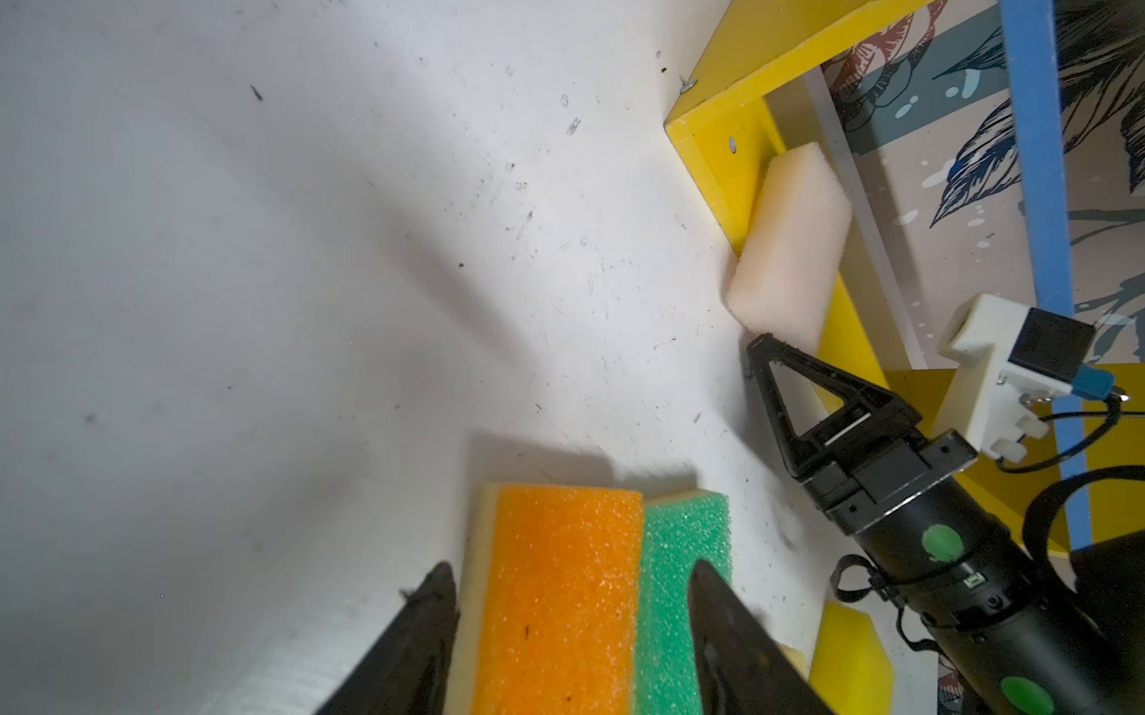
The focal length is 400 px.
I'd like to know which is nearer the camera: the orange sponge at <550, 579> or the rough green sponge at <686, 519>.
orange sponge

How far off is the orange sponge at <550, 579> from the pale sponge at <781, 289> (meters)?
0.206

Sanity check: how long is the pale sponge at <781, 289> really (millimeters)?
125

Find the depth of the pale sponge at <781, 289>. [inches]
9.8

